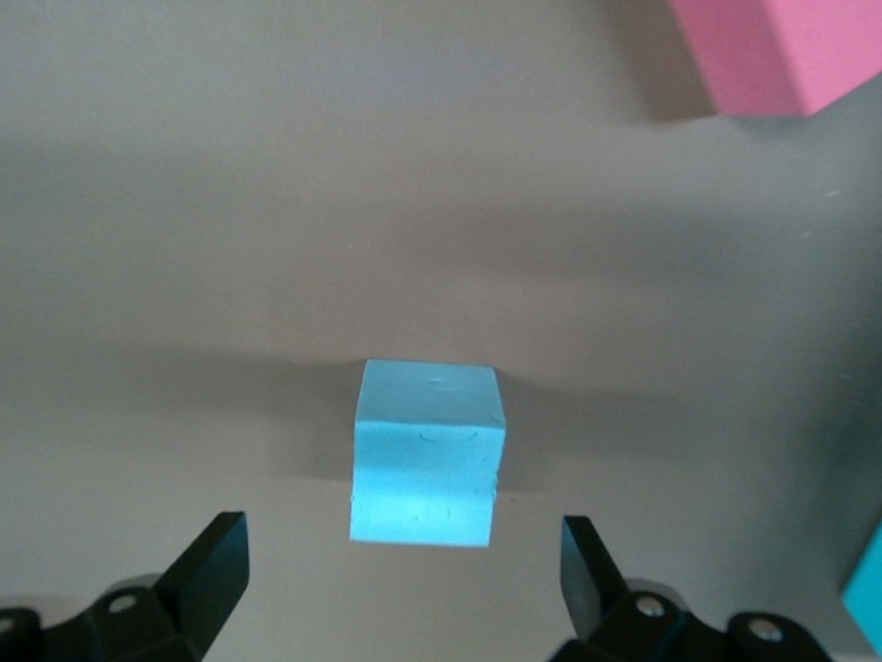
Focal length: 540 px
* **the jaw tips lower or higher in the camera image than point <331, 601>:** higher
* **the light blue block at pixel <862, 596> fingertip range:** 0.302 m
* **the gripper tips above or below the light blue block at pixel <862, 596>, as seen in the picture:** above
